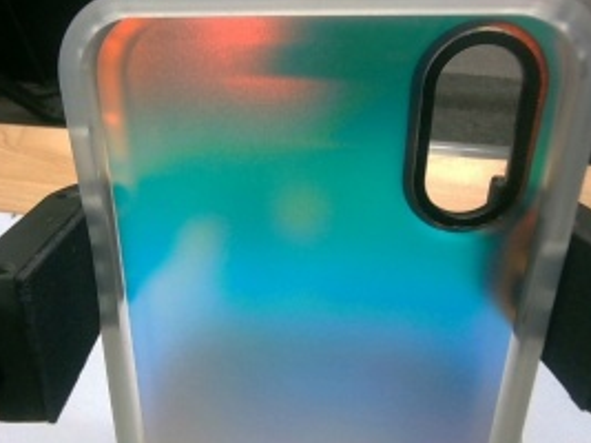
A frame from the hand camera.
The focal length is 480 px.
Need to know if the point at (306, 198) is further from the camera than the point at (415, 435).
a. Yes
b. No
b
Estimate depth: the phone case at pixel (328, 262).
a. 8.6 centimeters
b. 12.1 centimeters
a
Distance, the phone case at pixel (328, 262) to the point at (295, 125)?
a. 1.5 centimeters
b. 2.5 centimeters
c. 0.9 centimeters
b
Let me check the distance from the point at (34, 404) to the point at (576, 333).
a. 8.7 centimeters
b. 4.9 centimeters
a
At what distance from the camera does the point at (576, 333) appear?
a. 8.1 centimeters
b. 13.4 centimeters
a
